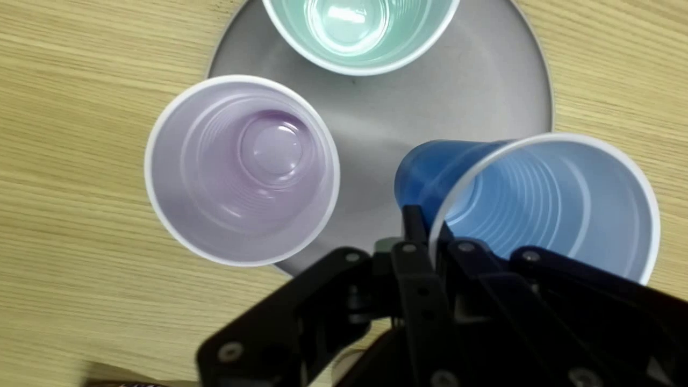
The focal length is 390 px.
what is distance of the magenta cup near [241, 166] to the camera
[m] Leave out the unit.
0.301
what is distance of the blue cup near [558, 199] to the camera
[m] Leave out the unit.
0.189
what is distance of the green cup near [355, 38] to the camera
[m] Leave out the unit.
0.292
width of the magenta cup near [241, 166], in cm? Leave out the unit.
9.3
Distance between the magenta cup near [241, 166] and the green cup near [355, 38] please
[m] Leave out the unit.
0.128
